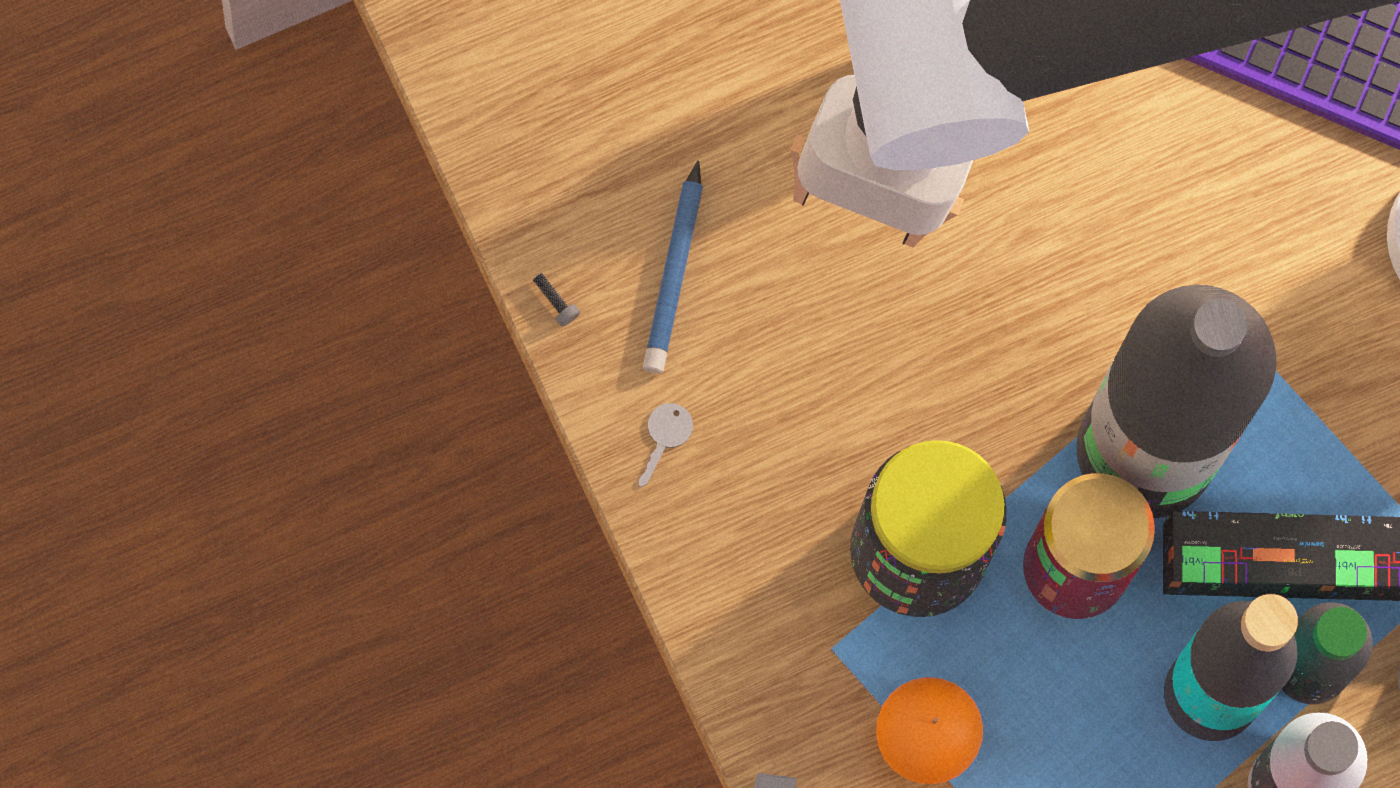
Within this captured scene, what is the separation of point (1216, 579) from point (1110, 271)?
0.217m

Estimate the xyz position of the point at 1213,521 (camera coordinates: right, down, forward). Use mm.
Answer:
(314, 78, 3114)

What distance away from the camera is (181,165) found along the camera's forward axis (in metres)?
4.012

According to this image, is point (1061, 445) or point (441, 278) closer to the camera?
point (1061, 445)

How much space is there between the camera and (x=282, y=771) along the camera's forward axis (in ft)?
12.803

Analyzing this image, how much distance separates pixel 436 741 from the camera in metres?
3.914

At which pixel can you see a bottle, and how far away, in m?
(1232, 667), 2.966 m

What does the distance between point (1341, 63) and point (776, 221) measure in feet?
1.218

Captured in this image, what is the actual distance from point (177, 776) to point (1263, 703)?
3.782 ft

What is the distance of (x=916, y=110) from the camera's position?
2.573 meters

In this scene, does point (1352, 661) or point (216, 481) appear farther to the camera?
point (216, 481)

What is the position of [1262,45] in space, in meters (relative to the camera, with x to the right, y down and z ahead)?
(0.355, -0.220, 3.215)

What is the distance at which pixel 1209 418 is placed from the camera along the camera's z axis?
292.1cm

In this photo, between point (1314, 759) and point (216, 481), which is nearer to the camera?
point (1314, 759)

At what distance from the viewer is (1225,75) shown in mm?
3223

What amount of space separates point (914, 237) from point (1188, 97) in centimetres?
41.0

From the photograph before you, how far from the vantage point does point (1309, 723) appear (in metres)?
3.013

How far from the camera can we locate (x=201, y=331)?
3981mm

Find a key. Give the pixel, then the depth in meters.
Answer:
(666,433), 3.151 meters
